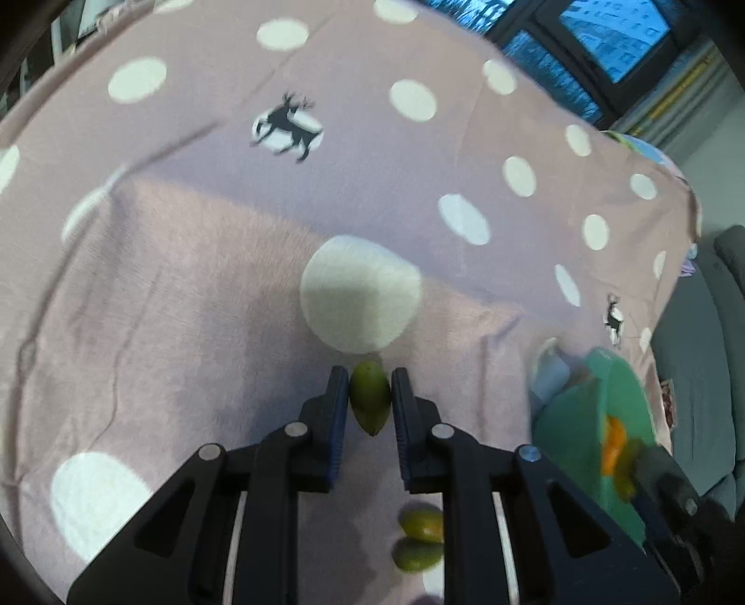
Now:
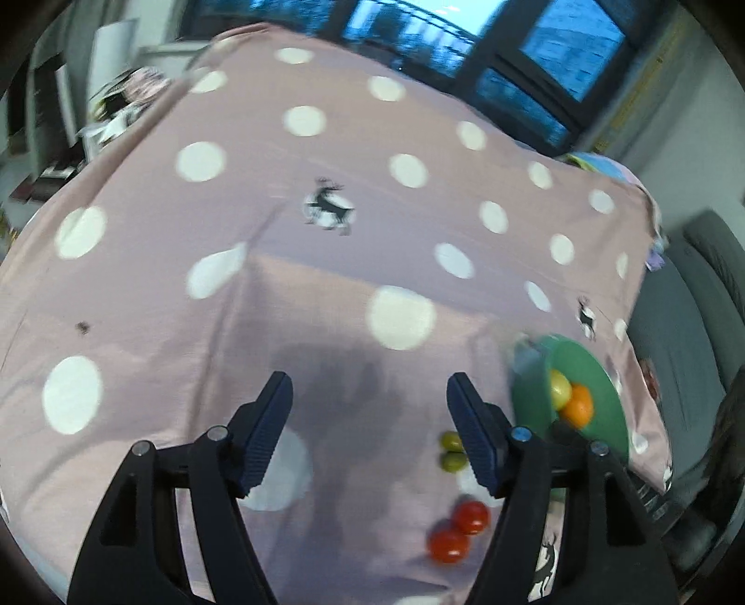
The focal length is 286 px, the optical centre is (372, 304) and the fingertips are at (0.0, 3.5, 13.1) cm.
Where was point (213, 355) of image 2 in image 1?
[33, 340]
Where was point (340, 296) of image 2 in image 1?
[256, 250]
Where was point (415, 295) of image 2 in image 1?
[390, 258]
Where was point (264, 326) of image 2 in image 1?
[116, 296]
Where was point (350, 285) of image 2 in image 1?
[277, 231]
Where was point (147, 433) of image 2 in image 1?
out of view
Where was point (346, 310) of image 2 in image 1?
[263, 274]
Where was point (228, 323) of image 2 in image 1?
[61, 289]
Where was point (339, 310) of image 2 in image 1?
[250, 274]
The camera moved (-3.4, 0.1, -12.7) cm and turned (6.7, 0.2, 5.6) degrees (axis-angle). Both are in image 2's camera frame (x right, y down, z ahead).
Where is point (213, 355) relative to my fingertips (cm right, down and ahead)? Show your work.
Match in image 1: (33, 340)
Lens distortion: too large to triangulate
Depth by eye ~ 17.7 cm
Right of the camera ~ -11.2 cm
Down from the camera ~ 3.6 cm
Offset = (right, down, depth) - fingertips = (-11.2, 3.6, 17.7) - (0.0, 3.5, 13.1) = (-11.2, 0.1, 4.6) cm
Between the fingers? no
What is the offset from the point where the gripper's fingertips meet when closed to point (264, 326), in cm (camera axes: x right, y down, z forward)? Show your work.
Match in image 1: (116, 296)
Lens distortion: too large to triangulate
Depth by eye ~ 22.4 cm
Right of the camera ~ -8.9 cm
Down from the camera ~ 1.9 cm
Offset = (right, down, depth) - fingertips = (-8.9, 1.9, 22.4) - (0.0, 3.5, 13.1) = (-8.9, -1.6, 9.3) cm
Between the fingers? no
